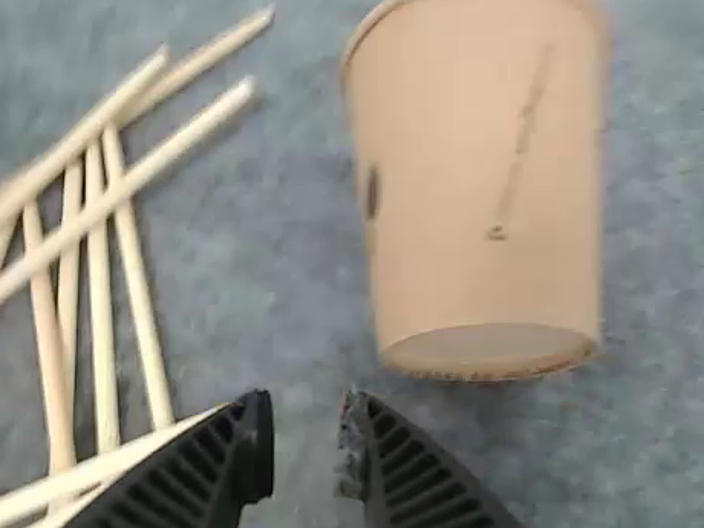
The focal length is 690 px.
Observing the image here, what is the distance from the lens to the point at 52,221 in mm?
228

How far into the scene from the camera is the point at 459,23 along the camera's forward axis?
0.548 ft

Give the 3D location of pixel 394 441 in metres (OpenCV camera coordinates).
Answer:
(0.007, 0.031, 0.118)

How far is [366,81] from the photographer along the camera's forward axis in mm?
179

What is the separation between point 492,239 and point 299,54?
0.14 m

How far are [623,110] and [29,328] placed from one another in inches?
8.14

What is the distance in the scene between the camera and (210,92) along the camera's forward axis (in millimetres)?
252

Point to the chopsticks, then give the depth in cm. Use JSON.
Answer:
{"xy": [52, 257], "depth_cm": 21.9}

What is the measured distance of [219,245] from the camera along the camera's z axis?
0.724ft

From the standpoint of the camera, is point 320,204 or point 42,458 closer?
point 42,458

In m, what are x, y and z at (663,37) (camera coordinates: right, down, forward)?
(0.111, -0.081, 0.258)

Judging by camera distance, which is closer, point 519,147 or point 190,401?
point 519,147

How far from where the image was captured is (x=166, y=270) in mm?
217

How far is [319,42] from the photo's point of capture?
26.2 cm

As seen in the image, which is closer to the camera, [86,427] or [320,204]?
[86,427]

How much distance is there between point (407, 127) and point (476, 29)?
27 mm

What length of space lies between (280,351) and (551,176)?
9.0 cm

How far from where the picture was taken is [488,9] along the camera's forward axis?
0.17m
